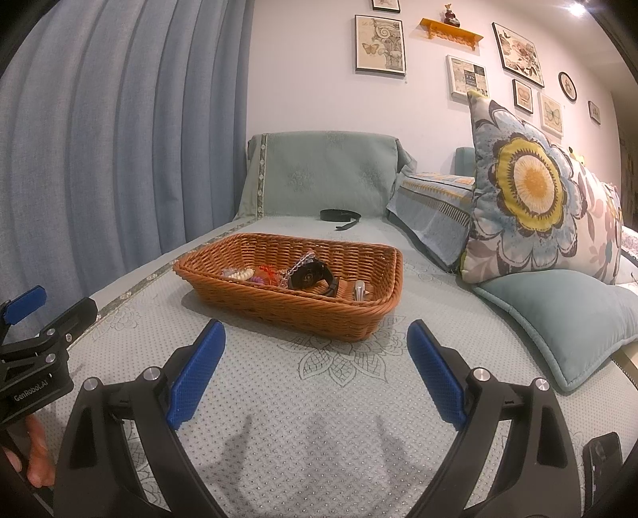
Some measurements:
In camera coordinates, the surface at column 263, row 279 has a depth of 0.337 m.
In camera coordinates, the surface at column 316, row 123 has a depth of 1.246 m.
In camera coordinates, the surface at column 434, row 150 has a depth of 1.236 m.
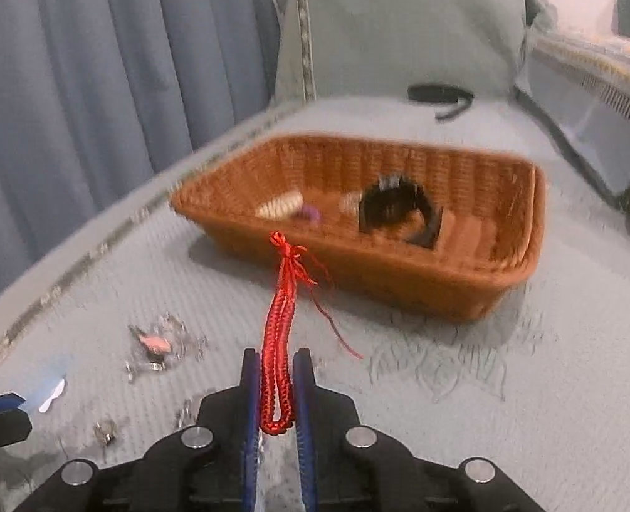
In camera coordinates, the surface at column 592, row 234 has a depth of 0.332 m.
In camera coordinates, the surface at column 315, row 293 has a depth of 0.288 m.
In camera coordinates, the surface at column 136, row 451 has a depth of 0.183 m.
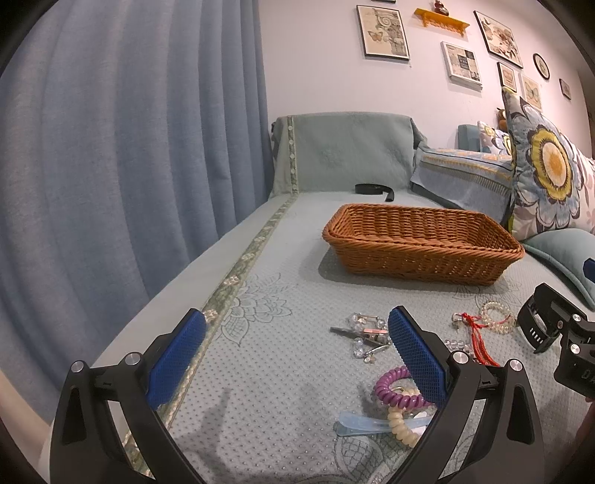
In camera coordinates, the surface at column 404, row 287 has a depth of 0.270 m.
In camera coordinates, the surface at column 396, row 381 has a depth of 0.150 m.
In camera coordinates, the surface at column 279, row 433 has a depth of 0.120 m.
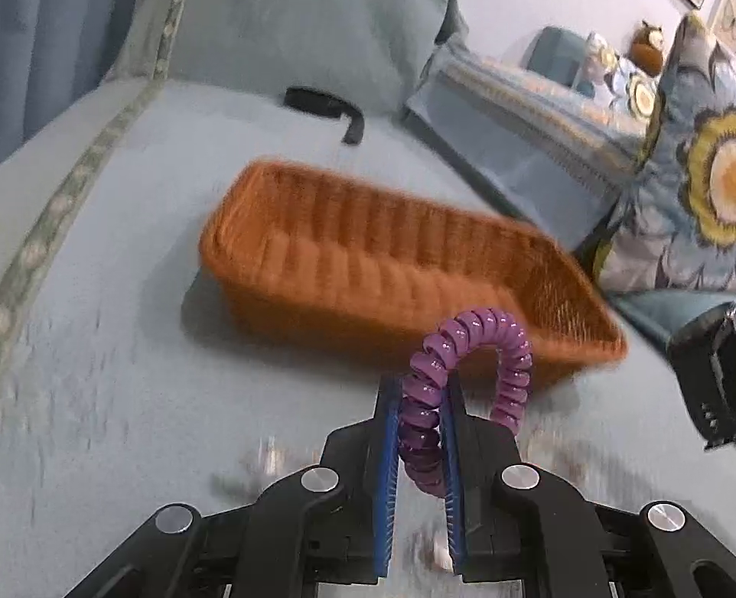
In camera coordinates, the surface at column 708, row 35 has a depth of 0.405 m.
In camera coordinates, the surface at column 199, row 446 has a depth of 0.221 m.
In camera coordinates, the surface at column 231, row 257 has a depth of 0.255 m.
